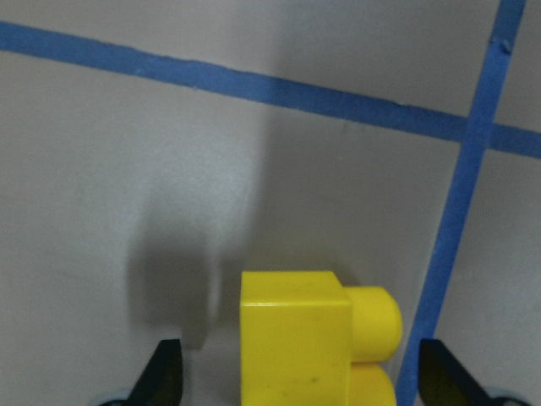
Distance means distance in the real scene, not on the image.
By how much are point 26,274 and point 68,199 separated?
0.122 ft

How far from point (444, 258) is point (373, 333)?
50mm

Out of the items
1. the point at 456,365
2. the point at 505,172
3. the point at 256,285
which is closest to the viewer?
the point at 456,365

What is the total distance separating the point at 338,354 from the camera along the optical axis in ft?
0.43

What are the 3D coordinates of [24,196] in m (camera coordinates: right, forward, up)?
(-0.098, 0.152, 0.002)

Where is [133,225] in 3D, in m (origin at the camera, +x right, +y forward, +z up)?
(-0.057, 0.158, -0.009)

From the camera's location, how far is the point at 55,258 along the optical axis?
15.9 cm

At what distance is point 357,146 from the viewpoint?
155 millimetres

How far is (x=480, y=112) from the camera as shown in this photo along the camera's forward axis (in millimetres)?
155

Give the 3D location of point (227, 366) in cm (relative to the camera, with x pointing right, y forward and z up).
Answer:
(-2.2, 17.4, -7.2)

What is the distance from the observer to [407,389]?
0.18 metres

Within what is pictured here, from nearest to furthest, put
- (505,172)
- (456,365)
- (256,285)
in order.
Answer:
(456,365), (256,285), (505,172)

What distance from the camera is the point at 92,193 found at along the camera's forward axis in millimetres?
154

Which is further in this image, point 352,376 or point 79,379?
point 79,379

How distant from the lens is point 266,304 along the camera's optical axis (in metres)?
0.12

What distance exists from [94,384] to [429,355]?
0.14 meters

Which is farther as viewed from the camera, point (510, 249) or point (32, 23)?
point (510, 249)

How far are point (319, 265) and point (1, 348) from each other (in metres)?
0.14

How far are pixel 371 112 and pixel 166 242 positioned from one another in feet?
0.32

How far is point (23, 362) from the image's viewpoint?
0.17 meters

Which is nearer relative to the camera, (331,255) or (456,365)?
(456,365)

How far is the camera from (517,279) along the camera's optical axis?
0.568ft
